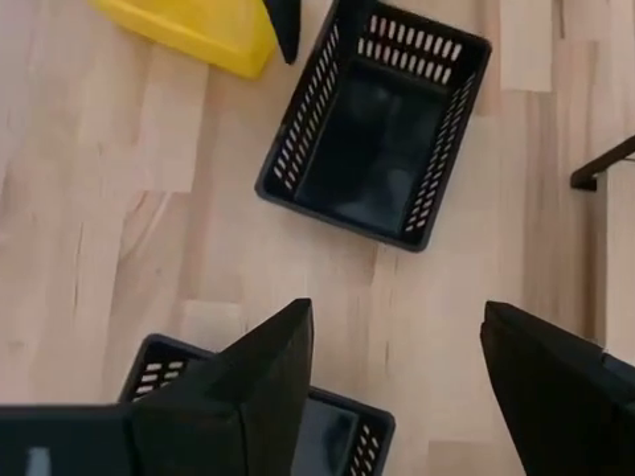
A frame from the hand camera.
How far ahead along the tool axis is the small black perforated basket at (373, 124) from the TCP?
0.247 metres along the approach axis.

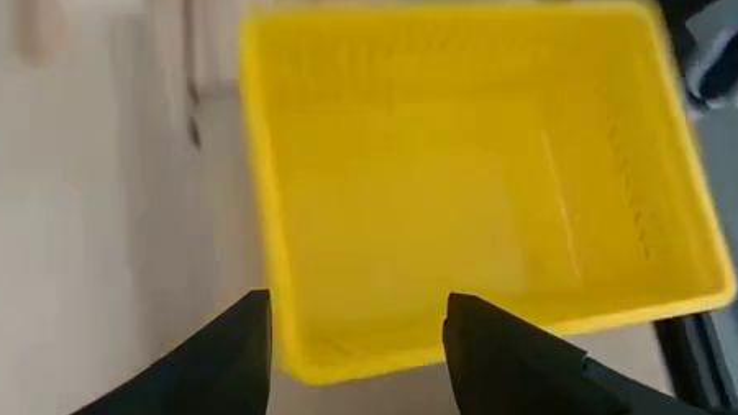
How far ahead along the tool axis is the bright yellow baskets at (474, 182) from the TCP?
0.134 metres along the approach axis.

